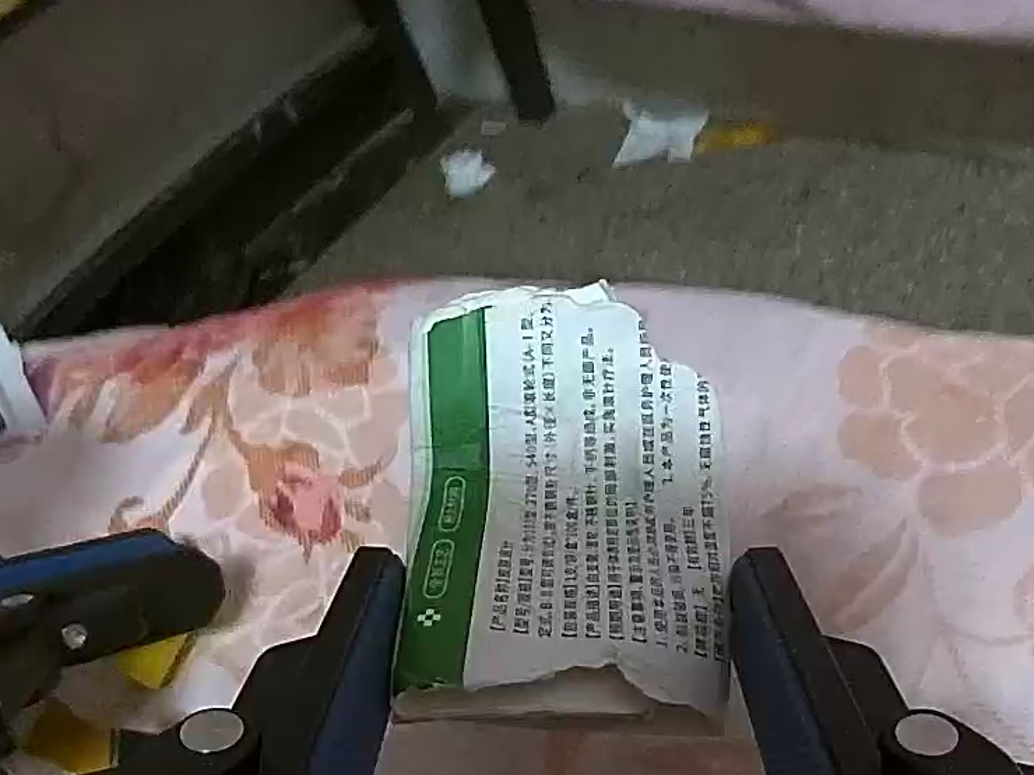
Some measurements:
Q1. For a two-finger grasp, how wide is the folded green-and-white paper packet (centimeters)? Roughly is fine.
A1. 5

